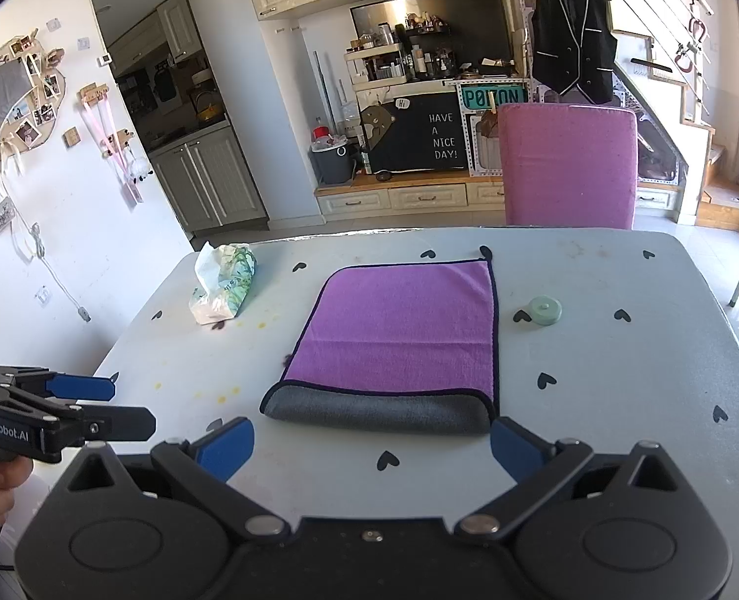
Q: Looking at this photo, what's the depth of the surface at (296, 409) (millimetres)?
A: 446 millimetres
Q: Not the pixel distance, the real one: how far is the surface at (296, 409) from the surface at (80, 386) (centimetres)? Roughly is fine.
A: 28 centimetres
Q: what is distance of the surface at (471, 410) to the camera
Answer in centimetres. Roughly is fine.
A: 39 centimetres
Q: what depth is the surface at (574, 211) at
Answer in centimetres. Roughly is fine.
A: 174 centimetres
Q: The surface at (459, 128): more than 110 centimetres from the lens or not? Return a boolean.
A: true
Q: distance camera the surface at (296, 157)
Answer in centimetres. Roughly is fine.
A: 228 centimetres
